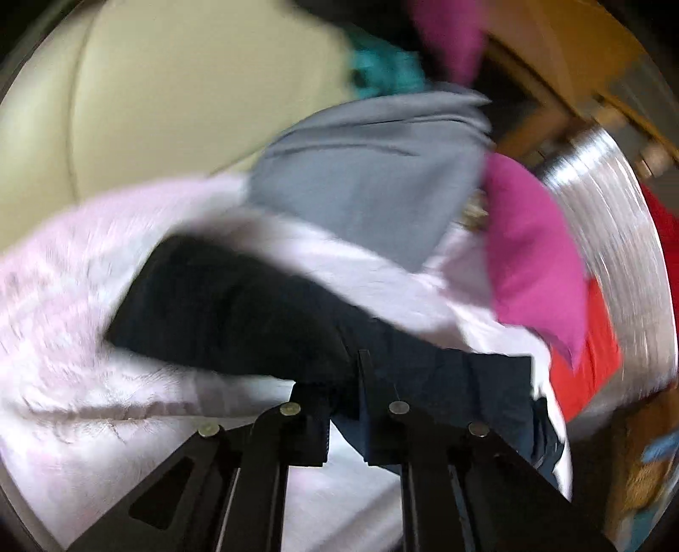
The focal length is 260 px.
Query: What distance is the grey garment at <369, 178> from the camera at?
[A] 3 centimetres
[B] 31 centimetres
[C] 15 centimetres
[D] 7 centimetres
Result: B
Query: In the actual world, the navy sleeve at <238, 306> is how far from the grey garment at <369, 178>?
[A] 38 centimetres
[B] 14 centimetres
[C] 23 centimetres
[D] 9 centimetres
Result: C
Query: What's the depth of the navy sleeve at <238, 306> in this frame?
[A] 4 centimetres
[B] 8 centimetres
[C] 17 centimetres
[D] 2 centimetres
Result: C
Query: Checking: how far is pixel <391, 449> from my camera right now?
[A] 10 centimetres
[B] 7 centimetres
Result: B
Query: How far back from pixel <397, 449> is pixel <297, 98> along the optical axis?
[A] 18 centimetres
[B] 9 centimetres
Result: A
Query: Range to pixel <288, 410>?
[A] 16 centimetres
[B] 8 centimetres
Result: B
